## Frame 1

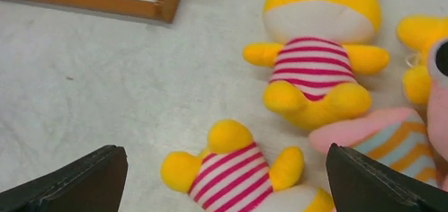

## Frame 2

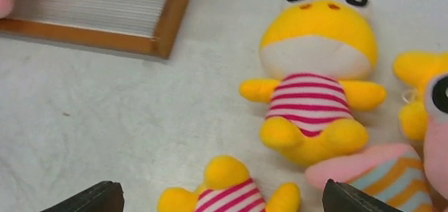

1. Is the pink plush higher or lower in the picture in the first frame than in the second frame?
higher
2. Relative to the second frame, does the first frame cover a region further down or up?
down
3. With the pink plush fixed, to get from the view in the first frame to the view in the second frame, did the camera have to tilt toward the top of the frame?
yes
